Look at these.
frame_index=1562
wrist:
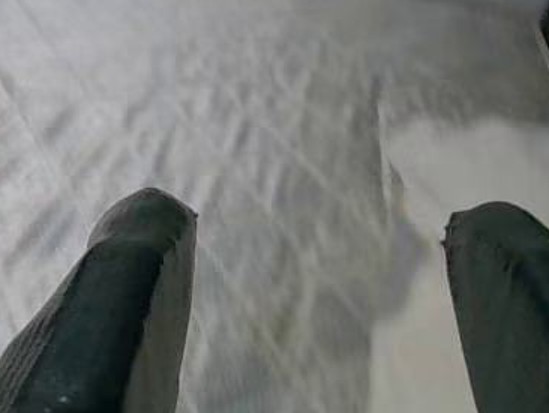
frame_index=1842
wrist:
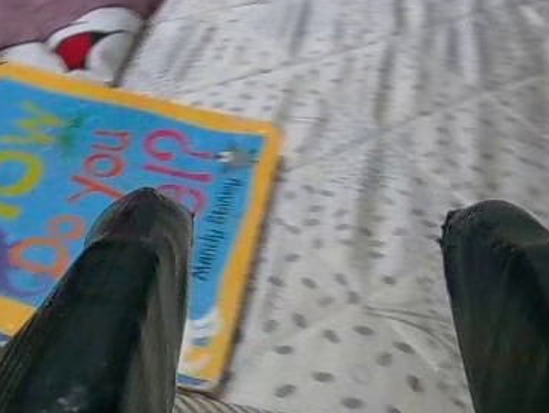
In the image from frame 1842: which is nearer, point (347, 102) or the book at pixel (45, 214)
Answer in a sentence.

It's the book at pixel (45, 214).

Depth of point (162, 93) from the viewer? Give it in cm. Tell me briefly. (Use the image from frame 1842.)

About 39.6 centimeters from the camera.

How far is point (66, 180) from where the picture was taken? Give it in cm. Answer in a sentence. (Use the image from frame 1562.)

Its depth is about 66.5 centimeters.

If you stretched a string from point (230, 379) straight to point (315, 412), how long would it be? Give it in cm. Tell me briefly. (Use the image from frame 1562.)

~7.5 centimeters

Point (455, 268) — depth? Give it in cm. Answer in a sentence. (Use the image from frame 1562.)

The depth is 10.2 centimeters.

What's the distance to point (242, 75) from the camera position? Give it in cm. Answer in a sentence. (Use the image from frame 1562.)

It's 91.2 centimeters away.

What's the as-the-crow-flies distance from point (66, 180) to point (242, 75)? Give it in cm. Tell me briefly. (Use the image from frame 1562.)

Roughly 34.8 centimeters.

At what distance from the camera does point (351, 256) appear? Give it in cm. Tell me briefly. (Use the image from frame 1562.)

Roughly 65.2 centimeters.

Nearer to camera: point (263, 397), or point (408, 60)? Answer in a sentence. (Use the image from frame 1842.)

Point (263, 397) is the nearer one.

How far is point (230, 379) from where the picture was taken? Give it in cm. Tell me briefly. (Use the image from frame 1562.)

About 51.2 centimeters from the camera.

